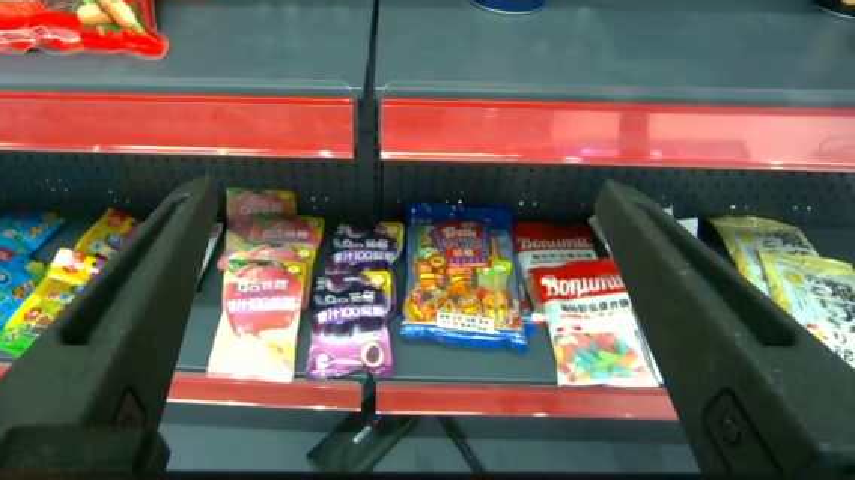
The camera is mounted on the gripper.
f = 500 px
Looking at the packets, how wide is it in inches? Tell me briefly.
In reality, the packets is 6.0 inches wide.

